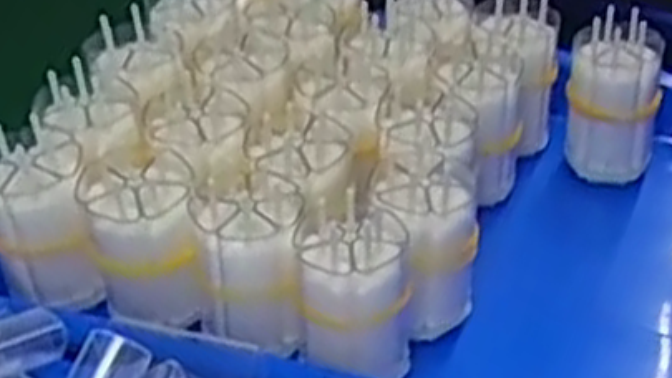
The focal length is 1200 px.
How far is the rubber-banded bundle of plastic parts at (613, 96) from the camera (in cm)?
52.1
